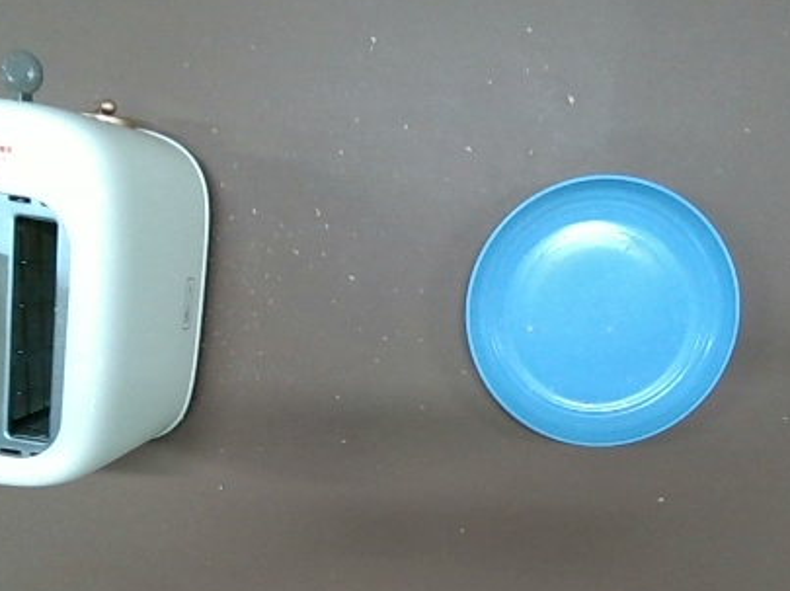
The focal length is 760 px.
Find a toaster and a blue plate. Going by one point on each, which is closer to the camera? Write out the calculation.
Toaster: at (84, 205), depth ~ 41.3 cm
Blue plate: at (601, 307), depth ~ 56.6 cm
Comparison: 41.3 < 56.6
Closer to the camera: toaster
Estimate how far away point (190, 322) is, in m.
0.554
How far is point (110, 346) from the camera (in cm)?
43.7
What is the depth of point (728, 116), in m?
0.545
